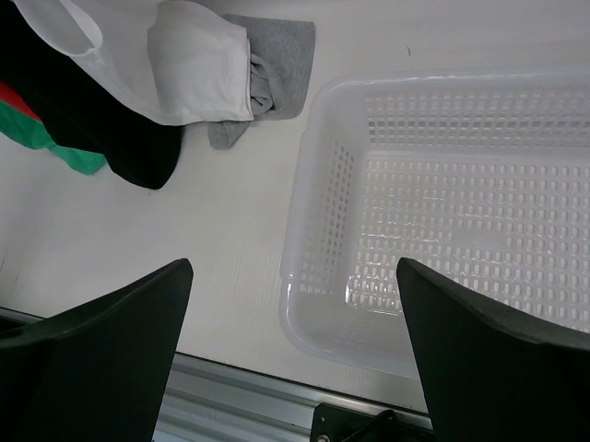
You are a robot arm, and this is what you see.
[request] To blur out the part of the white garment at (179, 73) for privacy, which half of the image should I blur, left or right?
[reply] left
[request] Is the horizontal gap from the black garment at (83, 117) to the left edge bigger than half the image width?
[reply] no
